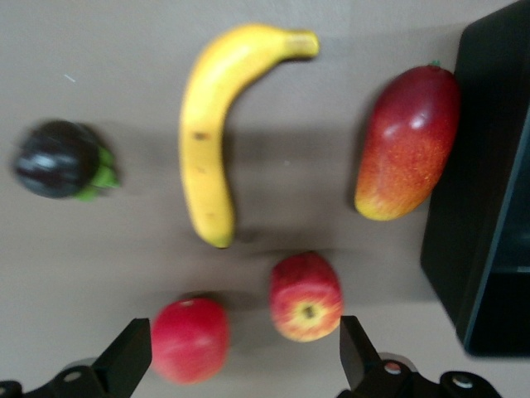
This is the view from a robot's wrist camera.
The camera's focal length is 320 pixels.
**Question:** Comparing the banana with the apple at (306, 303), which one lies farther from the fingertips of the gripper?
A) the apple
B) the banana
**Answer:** B)

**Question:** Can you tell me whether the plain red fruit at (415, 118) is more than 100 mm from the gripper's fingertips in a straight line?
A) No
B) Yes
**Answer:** B)

